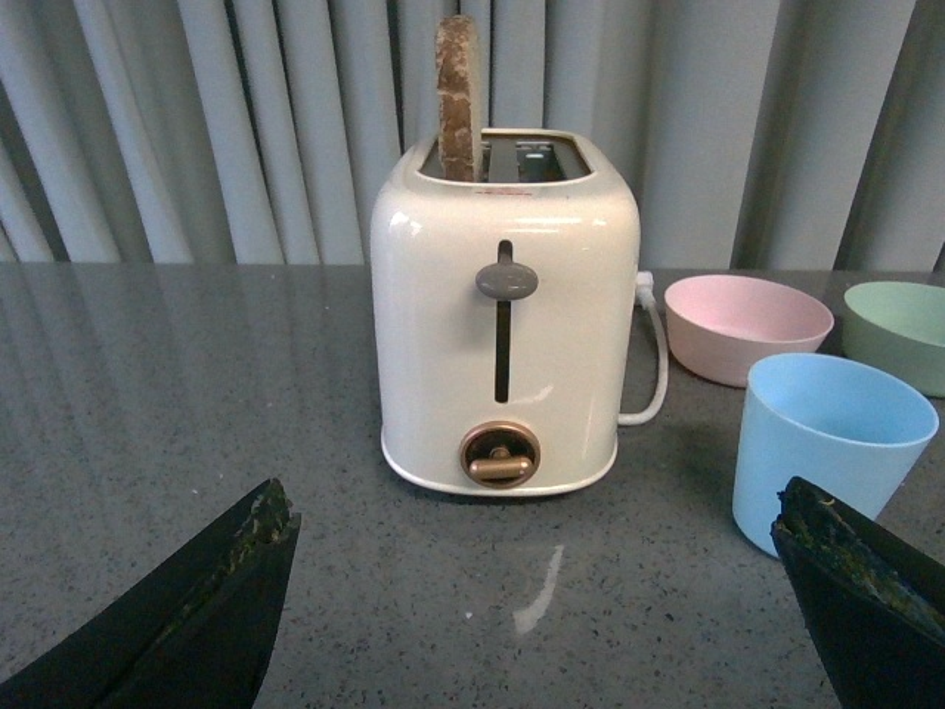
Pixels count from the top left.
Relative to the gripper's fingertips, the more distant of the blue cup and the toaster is the blue cup.
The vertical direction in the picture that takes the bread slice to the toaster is down.
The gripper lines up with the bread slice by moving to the left.
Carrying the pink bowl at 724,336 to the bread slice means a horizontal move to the left in the frame.
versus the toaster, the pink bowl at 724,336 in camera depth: farther
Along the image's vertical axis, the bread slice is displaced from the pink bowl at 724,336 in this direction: up.
